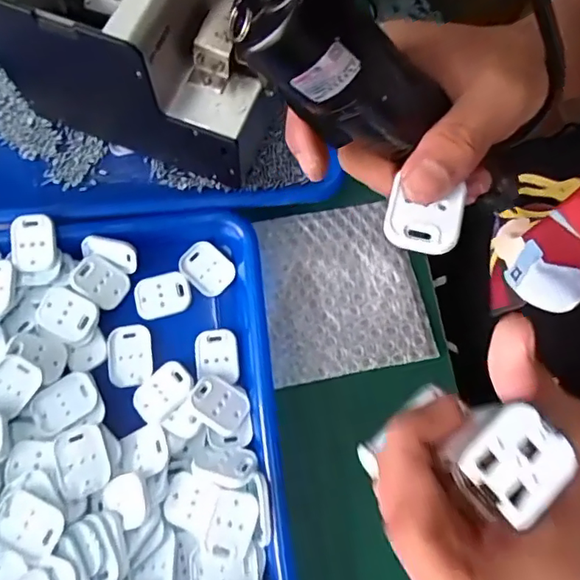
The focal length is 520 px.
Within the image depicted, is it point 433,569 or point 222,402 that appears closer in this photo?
point 433,569

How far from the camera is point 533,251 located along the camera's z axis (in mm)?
354

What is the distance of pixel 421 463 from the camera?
0.21 meters

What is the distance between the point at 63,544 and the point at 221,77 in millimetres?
304

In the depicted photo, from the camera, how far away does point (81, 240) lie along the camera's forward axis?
365 millimetres

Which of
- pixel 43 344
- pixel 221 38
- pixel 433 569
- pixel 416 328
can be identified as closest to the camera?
pixel 433 569

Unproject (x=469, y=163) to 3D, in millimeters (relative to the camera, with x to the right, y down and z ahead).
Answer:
(72, -51, 208)

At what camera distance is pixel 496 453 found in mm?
189

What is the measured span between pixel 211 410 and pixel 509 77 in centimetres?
26.0

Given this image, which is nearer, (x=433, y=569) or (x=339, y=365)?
(x=433, y=569)

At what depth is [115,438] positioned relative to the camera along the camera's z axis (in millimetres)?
346

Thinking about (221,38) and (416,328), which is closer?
(221,38)

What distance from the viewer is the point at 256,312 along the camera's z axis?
38.4cm

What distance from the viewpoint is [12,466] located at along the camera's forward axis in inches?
12.82

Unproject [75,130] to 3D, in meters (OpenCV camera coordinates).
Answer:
(-0.174, -0.129, 0.396)

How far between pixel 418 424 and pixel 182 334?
201 mm

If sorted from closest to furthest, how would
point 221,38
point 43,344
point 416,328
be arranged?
1. point 221,38
2. point 43,344
3. point 416,328

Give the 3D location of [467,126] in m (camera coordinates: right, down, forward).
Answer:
(0.071, -0.066, 0.205)

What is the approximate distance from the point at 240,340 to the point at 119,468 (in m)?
0.11

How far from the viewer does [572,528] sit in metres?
0.20

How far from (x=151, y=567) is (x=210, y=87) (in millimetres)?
304

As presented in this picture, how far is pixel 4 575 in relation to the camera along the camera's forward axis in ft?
1.02

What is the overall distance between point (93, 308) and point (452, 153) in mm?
264
